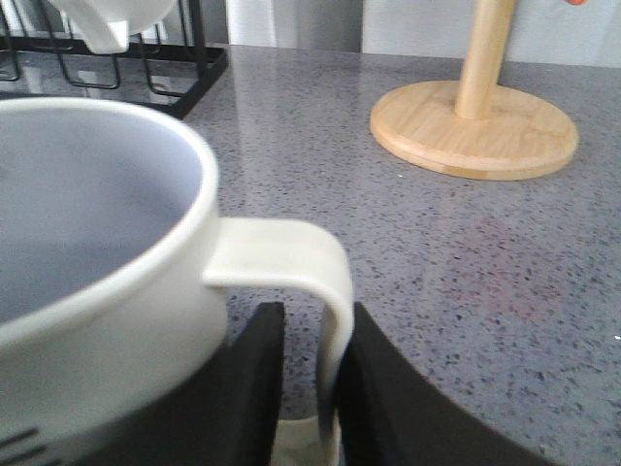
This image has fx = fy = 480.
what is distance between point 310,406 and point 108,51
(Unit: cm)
24.9 cm.
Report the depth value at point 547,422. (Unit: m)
0.155 m.
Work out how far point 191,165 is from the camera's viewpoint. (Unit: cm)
9.9 cm.
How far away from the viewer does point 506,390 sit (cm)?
16.5 cm.
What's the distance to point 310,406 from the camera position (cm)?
15.8 cm.
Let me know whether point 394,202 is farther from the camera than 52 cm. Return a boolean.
False
